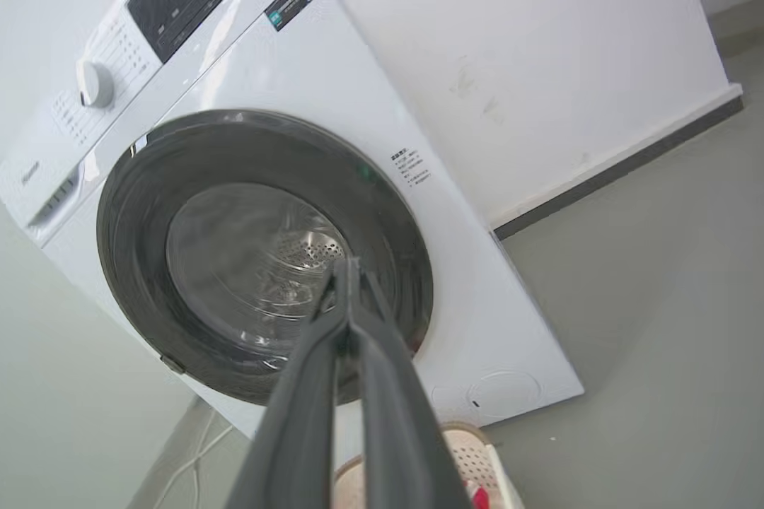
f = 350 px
Prompt: I need the width of the white dial seen at 95,80. [centimeters] Digits only.
Response: 4.0

